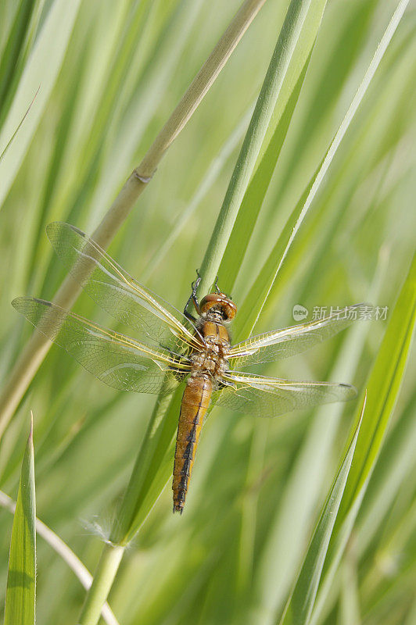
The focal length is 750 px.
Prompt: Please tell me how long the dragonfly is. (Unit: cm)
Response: ~6.8 cm

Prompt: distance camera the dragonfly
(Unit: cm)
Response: ~15.4 cm

